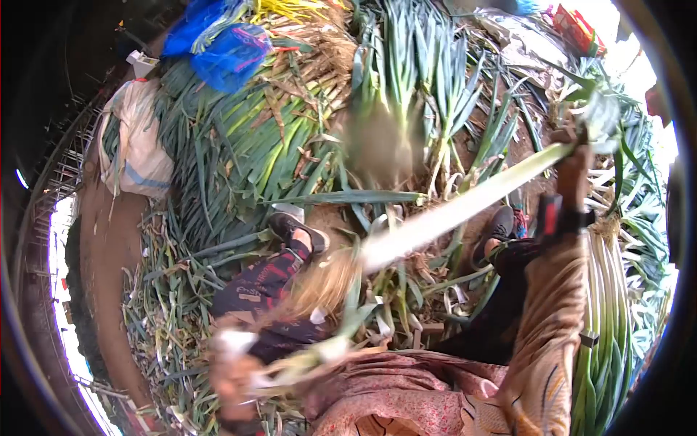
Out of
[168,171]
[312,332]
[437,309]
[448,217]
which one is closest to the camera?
[448,217]

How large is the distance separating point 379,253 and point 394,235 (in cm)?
2.6

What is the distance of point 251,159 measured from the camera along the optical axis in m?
0.762

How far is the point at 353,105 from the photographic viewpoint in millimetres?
762

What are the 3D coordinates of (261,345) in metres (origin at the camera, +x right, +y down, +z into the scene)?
(-0.158, 0.256, 0.355)

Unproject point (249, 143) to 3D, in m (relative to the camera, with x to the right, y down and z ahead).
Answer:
(-0.349, -0.254, 0.748)

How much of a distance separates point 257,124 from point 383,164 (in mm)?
487

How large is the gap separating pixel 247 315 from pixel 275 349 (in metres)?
0.084

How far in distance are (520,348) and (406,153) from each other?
0.668 m

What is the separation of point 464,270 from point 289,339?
57.7 cm

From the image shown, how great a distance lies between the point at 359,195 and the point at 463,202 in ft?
1.727

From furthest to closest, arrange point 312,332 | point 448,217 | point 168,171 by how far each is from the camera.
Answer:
point 168,171, point 312,332, point 448,217

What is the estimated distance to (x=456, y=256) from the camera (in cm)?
65.9

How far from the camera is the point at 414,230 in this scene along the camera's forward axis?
245mm

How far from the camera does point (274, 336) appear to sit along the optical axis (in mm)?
371

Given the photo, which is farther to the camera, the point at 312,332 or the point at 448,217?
the point at 312,332

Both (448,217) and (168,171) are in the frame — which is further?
(168,171)

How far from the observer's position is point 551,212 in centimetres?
18.8

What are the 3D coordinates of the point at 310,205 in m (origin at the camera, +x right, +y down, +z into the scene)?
(-0.126, -0.027, 0.825)

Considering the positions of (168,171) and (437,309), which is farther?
(168,171)

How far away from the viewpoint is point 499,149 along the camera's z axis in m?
0.641

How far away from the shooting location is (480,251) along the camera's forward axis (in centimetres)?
59.5

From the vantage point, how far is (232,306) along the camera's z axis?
380 millimetres
